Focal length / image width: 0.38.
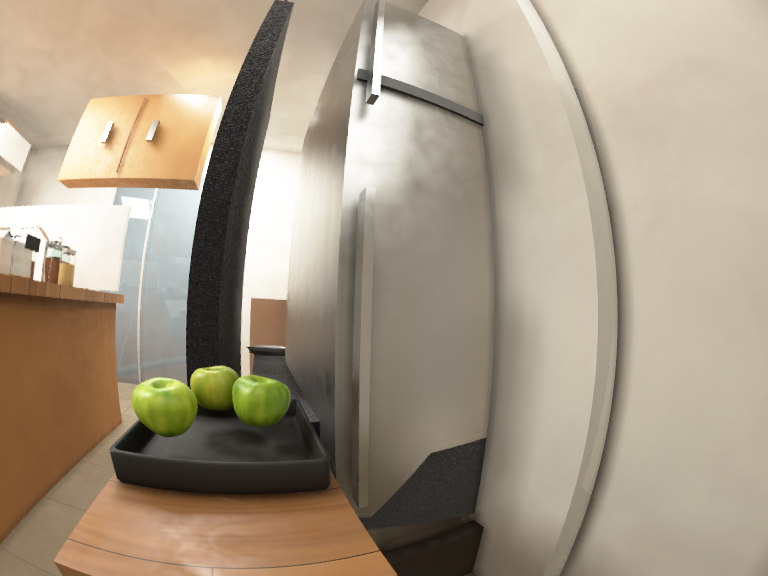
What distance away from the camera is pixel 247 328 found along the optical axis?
2750 mm

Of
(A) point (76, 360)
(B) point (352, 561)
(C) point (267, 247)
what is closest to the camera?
(B) point (352, 561)

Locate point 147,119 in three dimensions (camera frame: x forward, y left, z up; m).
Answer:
(1.389, 1.729, 1.232)

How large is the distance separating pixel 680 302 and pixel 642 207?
22.5cm

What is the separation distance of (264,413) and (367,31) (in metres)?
1.01

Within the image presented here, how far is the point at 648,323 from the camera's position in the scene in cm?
44.0

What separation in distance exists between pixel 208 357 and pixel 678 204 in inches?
48.19

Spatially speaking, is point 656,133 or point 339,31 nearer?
point 656,133

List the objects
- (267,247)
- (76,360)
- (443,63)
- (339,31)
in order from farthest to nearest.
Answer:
(267,247) > (339,31) > (76,360) > (443,63)

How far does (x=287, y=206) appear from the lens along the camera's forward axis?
3014 millimetres

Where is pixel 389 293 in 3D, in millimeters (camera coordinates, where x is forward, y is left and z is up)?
(612, -12, -12)

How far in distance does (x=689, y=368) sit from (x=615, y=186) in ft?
1.45

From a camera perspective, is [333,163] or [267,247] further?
[267,247]

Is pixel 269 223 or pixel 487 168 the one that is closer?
pixel 487 168

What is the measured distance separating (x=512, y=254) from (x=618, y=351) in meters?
0.36

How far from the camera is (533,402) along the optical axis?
58.0 cm

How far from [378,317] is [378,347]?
0.06 m

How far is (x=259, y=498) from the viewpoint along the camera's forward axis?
0.805 ft

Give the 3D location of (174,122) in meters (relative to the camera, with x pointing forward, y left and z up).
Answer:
(1.486, 1.505, 1.189)

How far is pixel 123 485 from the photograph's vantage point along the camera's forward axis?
7.10 inches

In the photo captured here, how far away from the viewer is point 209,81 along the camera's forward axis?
5.672 ft

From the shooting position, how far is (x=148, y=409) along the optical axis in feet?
0.79

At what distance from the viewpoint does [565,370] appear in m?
0.52
